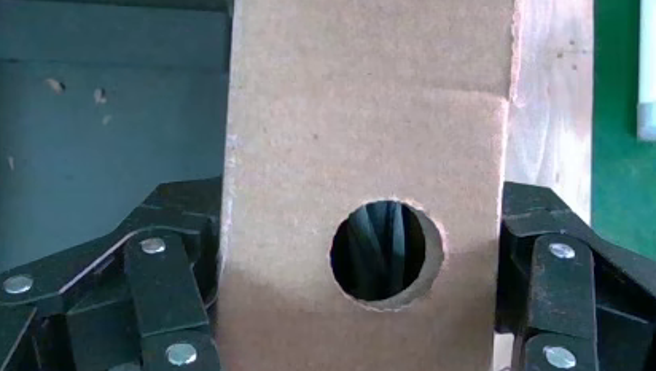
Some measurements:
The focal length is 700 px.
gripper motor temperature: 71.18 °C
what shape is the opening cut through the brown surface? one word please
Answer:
round
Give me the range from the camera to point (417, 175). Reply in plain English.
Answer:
Seen from the camera, point (417, 175) lies at a depth of 12.4 centimetres.
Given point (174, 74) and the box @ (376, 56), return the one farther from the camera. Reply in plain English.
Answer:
Between point (174, 74) and the box @ (376, 56), the one lying at greater depth is point (174, 74).
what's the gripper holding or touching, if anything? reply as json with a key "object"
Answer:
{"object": "cardboard box"}
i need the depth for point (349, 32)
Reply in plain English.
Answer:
The distance from the camera to point (349, 32) is 12.0 centimetres.
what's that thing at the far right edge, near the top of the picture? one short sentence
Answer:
it's a white, tube-like object with a greyish end.
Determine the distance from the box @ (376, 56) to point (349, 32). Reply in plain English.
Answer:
The 3D distance between the box @ (376, 56) and point (349, 32) comes to 0.6 centimetres.
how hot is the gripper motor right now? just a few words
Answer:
71.18 °c
